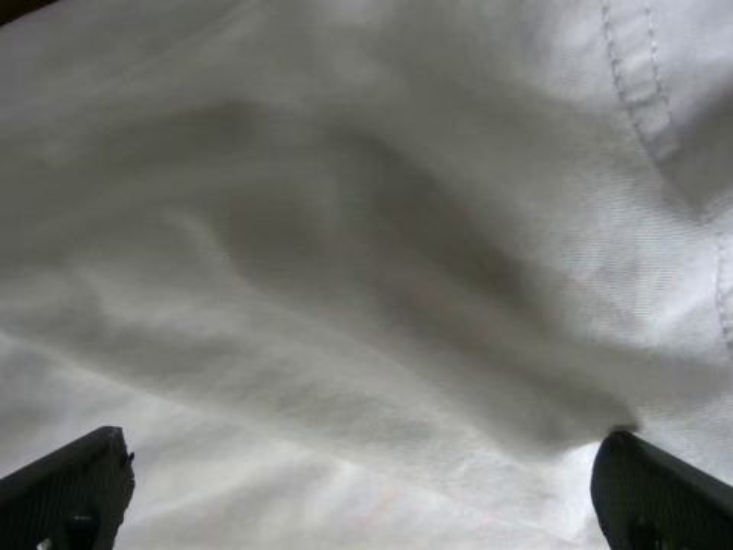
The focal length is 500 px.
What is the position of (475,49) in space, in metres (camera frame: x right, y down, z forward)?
(0.022, -0.045, 0.100)

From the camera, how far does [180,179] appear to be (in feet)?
0.418

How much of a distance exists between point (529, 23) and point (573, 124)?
0.072ft

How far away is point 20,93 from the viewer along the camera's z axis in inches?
4.90

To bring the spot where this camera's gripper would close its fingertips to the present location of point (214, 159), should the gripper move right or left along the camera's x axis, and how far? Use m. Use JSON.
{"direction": "left", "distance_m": 0.037}

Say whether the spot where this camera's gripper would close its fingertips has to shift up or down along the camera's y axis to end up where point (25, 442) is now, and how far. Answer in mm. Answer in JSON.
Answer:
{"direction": "down", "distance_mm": 29}

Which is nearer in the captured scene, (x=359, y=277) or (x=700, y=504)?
(x=700, y=504)

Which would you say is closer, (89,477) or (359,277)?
(89,477)

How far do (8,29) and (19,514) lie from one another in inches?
4.43

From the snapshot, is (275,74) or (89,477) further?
(275,74)

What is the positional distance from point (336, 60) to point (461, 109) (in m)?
0.029

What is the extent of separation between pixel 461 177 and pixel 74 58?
97 mm

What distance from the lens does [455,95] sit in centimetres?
10.5

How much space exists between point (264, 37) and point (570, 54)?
2.49 inches

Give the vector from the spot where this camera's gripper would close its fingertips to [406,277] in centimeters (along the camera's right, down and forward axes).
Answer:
(1.1, -3.4, 3.0)

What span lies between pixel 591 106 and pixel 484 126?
0.070 ft

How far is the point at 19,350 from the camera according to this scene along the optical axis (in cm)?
16.5

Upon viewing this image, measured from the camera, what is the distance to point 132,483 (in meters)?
0.097

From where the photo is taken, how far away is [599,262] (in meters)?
0.110

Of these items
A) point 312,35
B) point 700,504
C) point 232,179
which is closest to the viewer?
point 700,504

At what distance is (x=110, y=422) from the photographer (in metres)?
0.171

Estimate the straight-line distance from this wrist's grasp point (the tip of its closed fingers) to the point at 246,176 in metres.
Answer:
0.072

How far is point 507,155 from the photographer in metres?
0.108

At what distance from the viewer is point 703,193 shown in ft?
0.337

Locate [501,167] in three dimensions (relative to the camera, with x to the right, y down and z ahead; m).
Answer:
(0.030, -0.024, 0.109)

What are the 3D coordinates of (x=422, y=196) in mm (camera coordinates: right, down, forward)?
(13, -19, 117)

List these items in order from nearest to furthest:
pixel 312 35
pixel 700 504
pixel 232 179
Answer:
pixel 700 504 < pixel 312 35 < pixel 232 179
